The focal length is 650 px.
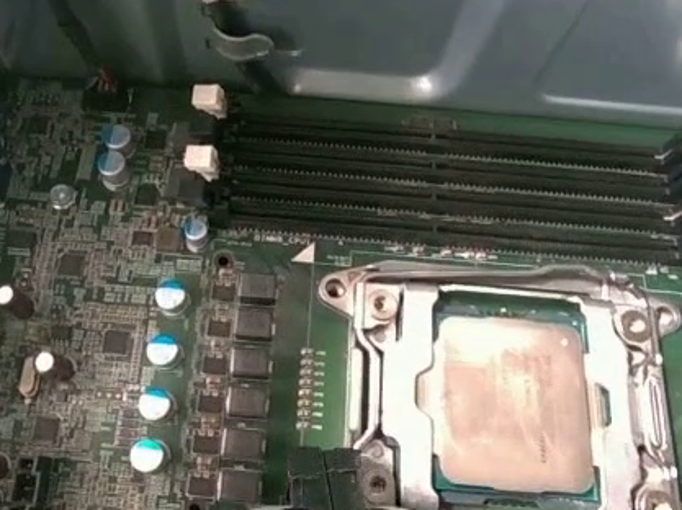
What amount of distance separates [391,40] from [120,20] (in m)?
0.077

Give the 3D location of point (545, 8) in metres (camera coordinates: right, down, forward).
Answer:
(0.052, -0.063, 0.168)

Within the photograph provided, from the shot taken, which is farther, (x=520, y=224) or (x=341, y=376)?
(x=520, y=224)

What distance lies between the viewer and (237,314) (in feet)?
0.564

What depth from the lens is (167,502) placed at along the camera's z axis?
161mm

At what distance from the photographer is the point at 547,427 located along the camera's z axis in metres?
0.171

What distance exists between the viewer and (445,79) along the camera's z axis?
7.86 inches

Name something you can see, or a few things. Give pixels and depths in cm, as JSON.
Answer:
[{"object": "green circuit board", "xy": [90, 321], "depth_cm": 17.3}, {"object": "cpu cover", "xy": [645, 386], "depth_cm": 18.0}]

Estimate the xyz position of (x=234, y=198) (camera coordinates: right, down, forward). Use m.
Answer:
(-0.031, -0.016, 0.187)

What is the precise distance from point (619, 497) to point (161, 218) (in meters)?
0.141

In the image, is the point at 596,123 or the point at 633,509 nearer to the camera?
the point at 633,509

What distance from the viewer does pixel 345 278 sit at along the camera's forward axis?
184mm

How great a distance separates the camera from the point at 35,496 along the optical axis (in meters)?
0.148

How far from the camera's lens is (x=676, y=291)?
7.74 inches

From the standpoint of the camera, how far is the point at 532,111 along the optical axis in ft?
0.689

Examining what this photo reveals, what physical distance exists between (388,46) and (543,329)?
91 mm

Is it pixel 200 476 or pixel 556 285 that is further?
pixel 556 285

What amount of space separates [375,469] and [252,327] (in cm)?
4.7
